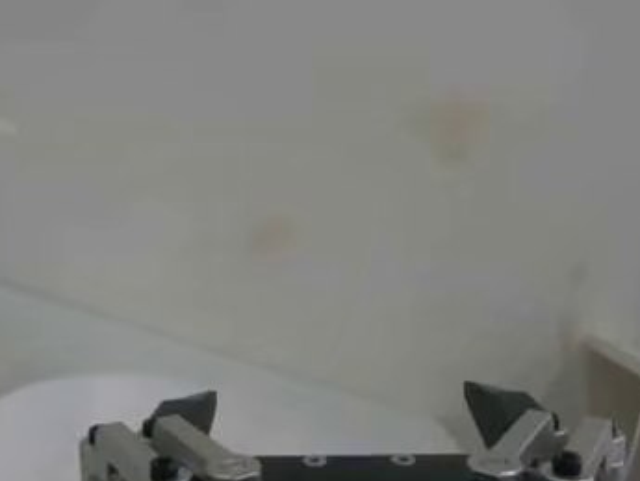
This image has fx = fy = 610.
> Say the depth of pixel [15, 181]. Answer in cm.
~63.0 centimetres
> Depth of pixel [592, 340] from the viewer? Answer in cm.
~72.9 centimetres
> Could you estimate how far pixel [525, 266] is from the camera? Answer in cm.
~70.9 centimetres
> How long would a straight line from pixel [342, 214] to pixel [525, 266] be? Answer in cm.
~22.5 centimetres
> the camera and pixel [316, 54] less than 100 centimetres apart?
yes
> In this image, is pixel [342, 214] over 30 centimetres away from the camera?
yes
